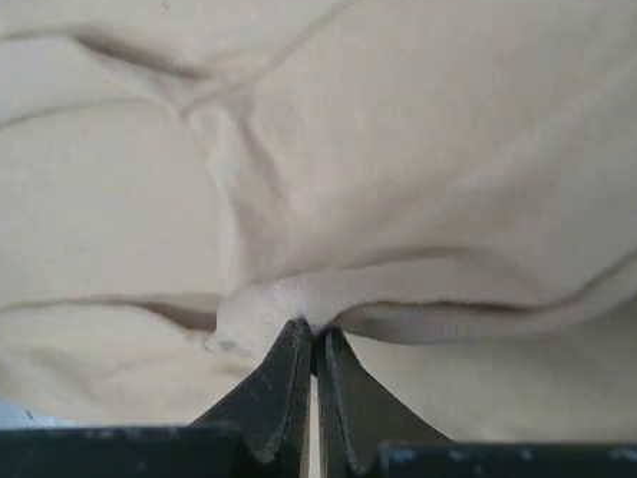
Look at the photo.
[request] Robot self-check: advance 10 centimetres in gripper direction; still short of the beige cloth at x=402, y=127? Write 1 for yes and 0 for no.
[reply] 0
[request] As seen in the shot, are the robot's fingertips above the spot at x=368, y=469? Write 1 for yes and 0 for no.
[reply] 1.
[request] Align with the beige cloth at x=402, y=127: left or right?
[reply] Right.
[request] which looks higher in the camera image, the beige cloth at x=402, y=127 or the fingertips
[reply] The beige cloth at x=402, y=127.
